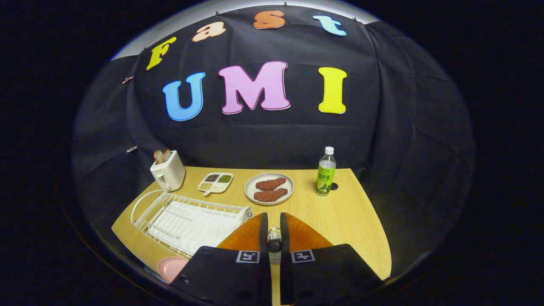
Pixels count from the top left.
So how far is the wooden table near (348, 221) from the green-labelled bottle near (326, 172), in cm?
20.3

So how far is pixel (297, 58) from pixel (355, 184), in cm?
72.7

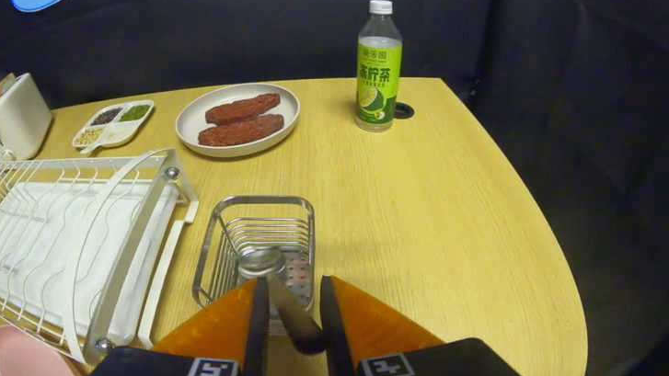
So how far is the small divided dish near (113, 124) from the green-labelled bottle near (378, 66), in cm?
46.1

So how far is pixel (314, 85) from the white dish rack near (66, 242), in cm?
51.2

